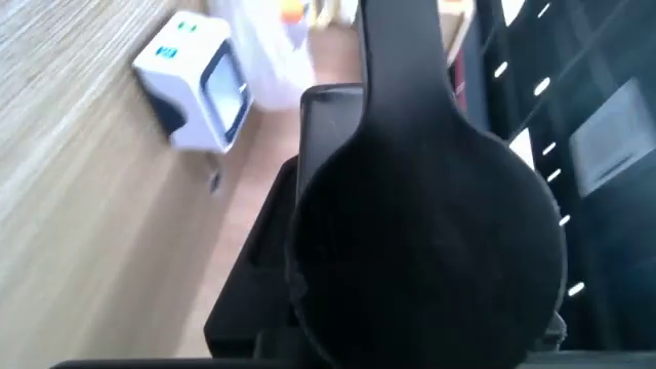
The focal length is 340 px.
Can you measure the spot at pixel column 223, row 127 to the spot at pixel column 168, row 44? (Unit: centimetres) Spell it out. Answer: Ten centimetres.
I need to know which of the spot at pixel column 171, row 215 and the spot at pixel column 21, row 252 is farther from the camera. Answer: The spot at pixel column 171, row 215.
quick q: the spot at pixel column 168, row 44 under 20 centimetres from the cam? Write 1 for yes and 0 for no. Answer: 0
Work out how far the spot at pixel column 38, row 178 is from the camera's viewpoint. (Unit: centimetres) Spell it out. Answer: Twenty-three centimetres.
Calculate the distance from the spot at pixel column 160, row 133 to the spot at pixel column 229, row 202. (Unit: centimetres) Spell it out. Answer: Twenty-five centimetres.
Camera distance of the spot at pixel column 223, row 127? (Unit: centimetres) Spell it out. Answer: Thirty-seven centimetres.
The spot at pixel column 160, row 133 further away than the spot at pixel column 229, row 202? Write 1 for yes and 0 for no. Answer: 0
